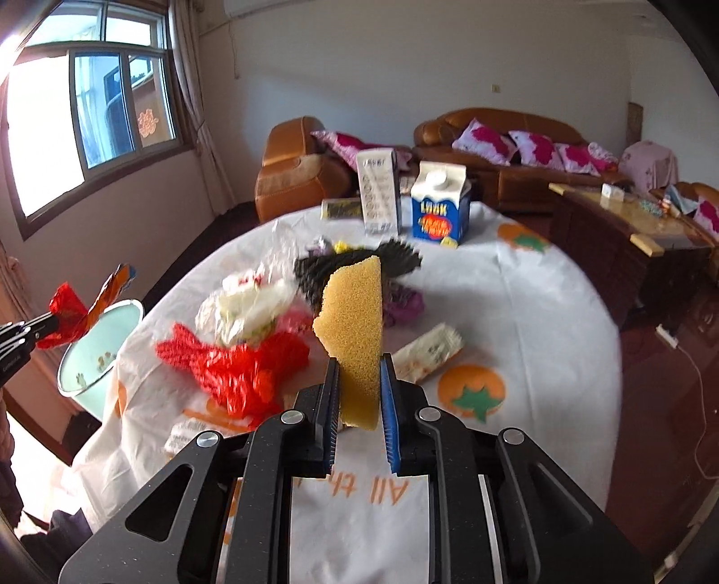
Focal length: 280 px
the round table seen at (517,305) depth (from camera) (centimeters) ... 25.5
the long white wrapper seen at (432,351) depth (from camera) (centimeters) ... 20.5
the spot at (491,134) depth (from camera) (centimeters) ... 185.9
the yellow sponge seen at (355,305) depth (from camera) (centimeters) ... 13.2
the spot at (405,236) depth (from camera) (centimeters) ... 41.5
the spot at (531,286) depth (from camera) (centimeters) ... 27.3
